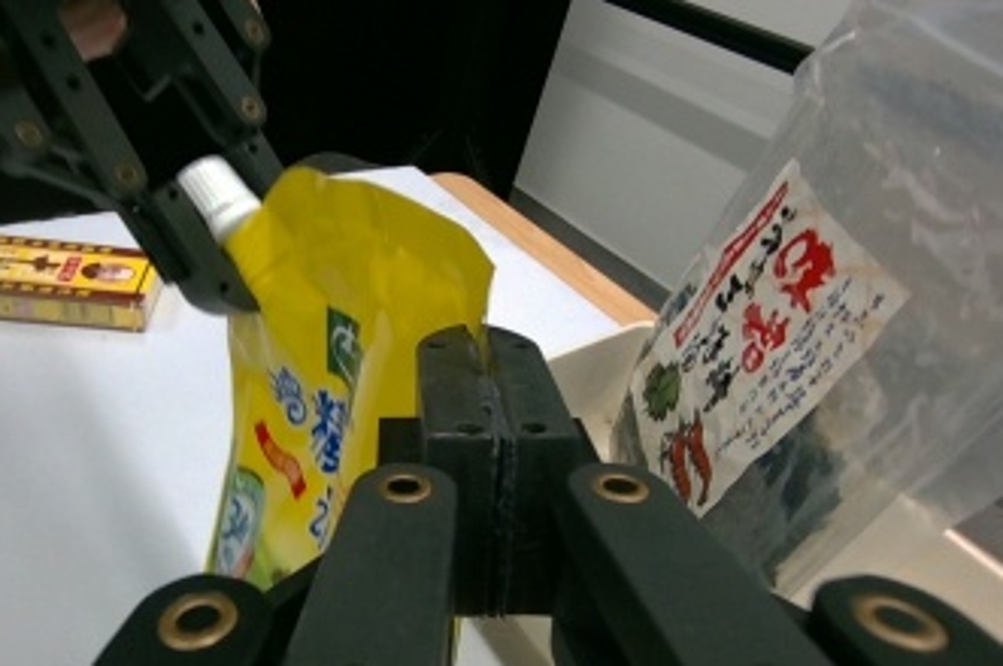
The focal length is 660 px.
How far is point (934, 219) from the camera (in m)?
0.17
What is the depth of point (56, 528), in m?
0.30
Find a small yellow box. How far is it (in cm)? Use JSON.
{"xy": [46, 280], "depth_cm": 40.4}
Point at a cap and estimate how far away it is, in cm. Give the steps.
Position in the image: (219, 192)
Endpoints: (189, 164), (241, 223)
Size in pixels = √((241 - 189)² + (223 - 164)²) = 79 px
Real size ≈ 2.1 cm
Depth = focal length × real size / size in pixels = 660 × 2.1 / 79 = 17.5 cm
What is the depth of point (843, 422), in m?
0.18
